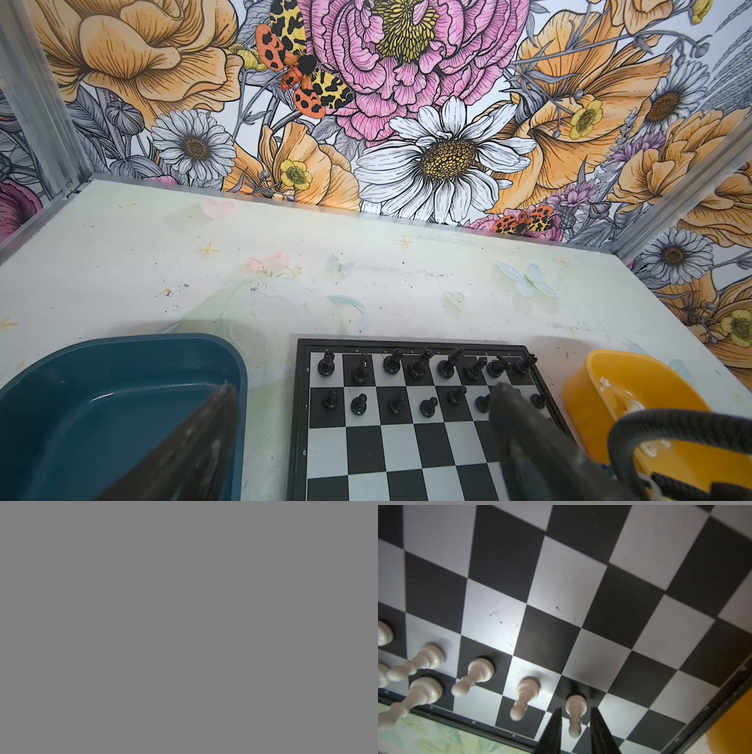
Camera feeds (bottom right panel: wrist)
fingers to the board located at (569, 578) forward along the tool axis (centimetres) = 2
